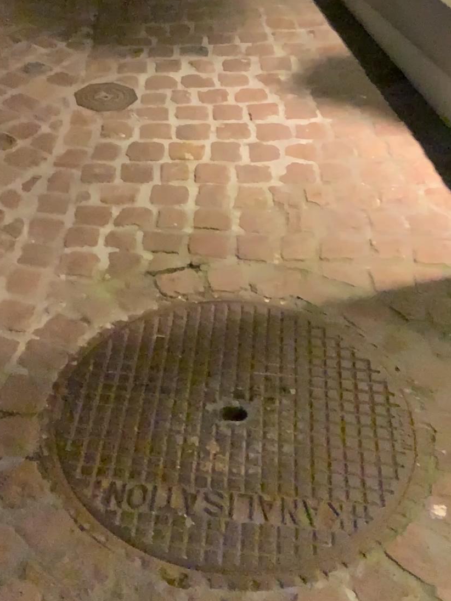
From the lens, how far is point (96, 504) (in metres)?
1.55

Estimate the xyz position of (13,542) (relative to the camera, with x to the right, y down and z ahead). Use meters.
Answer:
(-0.35, 0.40, 1.48)

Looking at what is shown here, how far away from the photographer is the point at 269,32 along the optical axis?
3.08 metres

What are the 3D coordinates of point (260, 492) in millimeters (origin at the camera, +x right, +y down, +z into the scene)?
(61, 340, 1591)

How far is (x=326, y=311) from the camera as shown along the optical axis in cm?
197

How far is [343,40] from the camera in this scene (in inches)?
120

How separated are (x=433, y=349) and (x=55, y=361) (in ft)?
2.60

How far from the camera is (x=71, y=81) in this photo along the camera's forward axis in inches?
108

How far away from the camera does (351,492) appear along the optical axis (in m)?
1.60

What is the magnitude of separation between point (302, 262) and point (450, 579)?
2.77ft

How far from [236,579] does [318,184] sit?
1.20m

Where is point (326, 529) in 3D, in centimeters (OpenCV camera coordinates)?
(17, 39, 153)

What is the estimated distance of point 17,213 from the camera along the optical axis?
7.15 ft

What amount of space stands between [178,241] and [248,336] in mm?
362

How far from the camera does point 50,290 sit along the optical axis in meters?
1.98

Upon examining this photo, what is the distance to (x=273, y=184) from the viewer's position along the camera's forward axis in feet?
7.68
